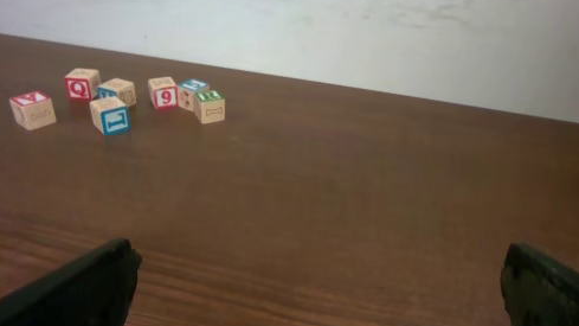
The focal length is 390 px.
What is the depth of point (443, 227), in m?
0.37
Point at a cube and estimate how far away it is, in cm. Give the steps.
Position in the image: (32, 108)
Edge pixels: (28, 94), (38, 127)
Size in the image = √((38 − 28)² + (127 − 94)²) = 34 px
True size ≈ 3.8 cm
Distance from the camera = focal length × true size ÷ size in the image = 390 × 3.8 ÷ 34 = 43.6 cm
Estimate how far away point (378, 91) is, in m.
0.64
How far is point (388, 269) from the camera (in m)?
0.32
